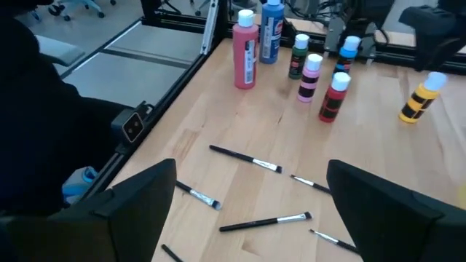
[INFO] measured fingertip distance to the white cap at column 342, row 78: 36 centimeters.
